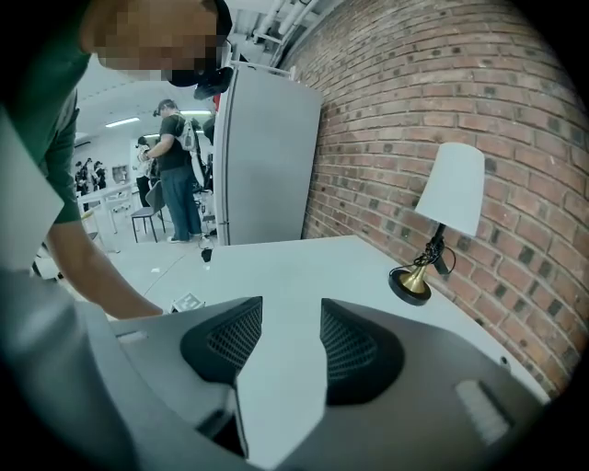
the grey cabinet at pixel (267, 165) camera distance: 690 millimetres
measured depth of the point at (369, 189): 540 millimetres
est. distance the point at (261, 167) to the grey cabinet at pixel (267, 165): 33 millimetres
